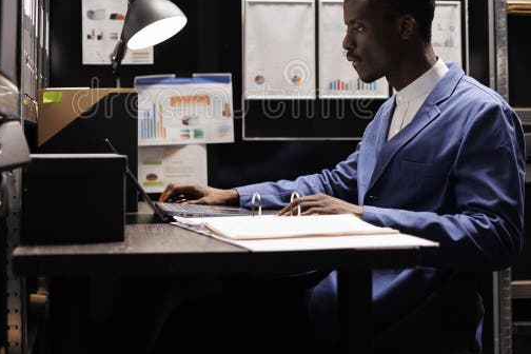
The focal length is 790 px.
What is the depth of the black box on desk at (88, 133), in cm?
216.8
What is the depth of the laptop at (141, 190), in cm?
169.1
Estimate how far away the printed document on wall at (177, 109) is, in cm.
266.6
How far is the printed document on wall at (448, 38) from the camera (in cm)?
277.3
